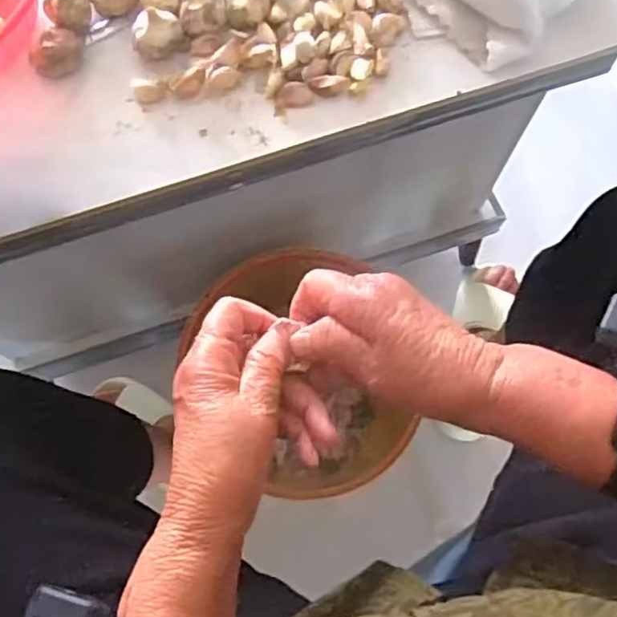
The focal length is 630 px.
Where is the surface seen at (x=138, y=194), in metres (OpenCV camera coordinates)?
(-0.128, -0.086, 0.460)

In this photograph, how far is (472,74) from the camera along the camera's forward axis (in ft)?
1.56

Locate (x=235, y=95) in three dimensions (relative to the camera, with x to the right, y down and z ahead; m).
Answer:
(-0.057, -0.167, 0.476)

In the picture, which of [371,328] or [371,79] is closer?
[371,328]

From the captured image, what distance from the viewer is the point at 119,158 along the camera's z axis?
467mm

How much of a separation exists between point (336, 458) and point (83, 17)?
0.61 m

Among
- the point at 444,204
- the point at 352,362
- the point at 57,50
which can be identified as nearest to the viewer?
the point at 352,362

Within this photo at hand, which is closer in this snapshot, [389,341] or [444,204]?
[389,341]

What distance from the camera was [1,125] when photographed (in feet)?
1.54

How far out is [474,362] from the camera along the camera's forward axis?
31.8 cm

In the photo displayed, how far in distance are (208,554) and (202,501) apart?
22mm

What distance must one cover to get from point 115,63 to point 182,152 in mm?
101

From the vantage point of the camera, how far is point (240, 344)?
350 millimetres

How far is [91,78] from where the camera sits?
0.48 metres

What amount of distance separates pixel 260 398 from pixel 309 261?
15.19 inches

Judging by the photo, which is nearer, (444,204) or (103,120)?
(103,120)

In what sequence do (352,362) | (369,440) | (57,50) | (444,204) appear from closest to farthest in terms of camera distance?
(352,362) → (57,50) → (444,204) → (369,440)

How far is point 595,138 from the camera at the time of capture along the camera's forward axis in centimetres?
111.0

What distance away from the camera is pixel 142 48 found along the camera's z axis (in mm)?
465

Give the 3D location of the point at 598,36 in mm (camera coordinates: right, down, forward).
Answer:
(223, -210, 477)

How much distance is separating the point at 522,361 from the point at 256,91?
29.0cm

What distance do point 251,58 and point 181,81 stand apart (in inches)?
2.25

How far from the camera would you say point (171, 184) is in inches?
18.09
